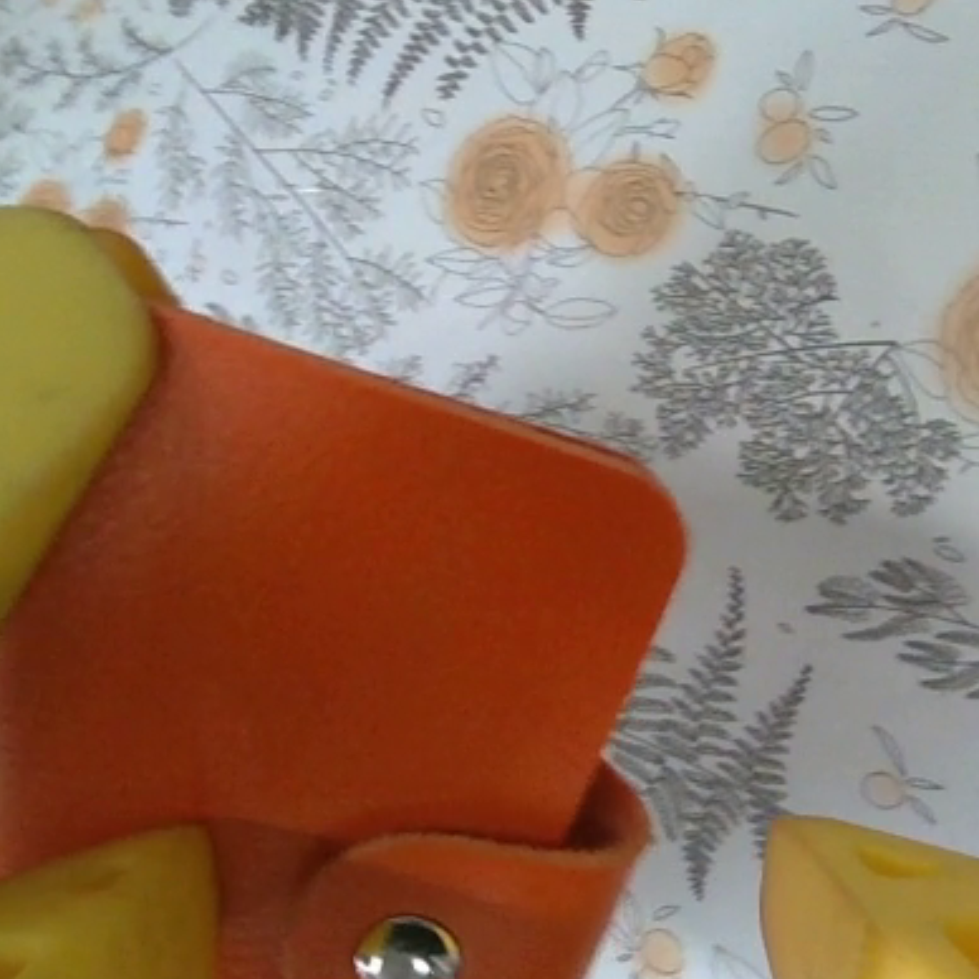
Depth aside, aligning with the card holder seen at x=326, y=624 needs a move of 1 centimeter left and 3 centimeters up.
